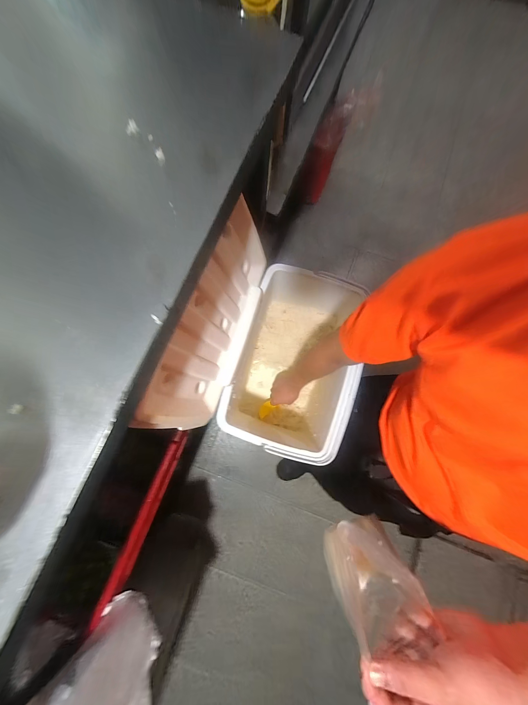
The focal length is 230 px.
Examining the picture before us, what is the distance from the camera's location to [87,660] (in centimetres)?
44.2

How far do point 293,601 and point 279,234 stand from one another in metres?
2.164

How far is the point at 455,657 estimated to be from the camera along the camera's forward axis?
210 millimetres

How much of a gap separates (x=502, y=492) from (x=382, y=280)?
5.967ft

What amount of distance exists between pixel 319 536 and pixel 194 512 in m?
0.715

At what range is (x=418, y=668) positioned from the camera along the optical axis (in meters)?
0.209

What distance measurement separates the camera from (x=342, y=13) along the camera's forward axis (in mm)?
892

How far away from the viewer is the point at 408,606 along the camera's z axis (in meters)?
0.251

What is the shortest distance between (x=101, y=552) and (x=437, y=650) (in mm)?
702

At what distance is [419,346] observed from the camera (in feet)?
0.866

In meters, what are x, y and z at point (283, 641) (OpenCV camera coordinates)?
(0.103, 1.562, 1.256)

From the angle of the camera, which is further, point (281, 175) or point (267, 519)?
point (267, 519)

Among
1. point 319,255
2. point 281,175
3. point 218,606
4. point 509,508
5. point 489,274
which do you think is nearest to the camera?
point 489,274

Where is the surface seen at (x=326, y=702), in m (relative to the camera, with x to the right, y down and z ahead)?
(0.329, 1.830, 1.215)

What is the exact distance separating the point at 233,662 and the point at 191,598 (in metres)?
0.423

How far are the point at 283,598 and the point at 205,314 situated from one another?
65.49 inches

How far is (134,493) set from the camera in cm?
62.1

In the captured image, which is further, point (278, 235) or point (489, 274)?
point (278, 235)

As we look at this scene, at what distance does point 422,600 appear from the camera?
0.255 meters

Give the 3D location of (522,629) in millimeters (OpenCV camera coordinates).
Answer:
(260, 279, 234)

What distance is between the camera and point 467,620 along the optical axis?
246 mm

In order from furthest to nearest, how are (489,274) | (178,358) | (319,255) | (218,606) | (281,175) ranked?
(319,255), (218,606), (281,175), (178,358), (489,274)

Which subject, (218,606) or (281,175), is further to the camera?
(218,606)
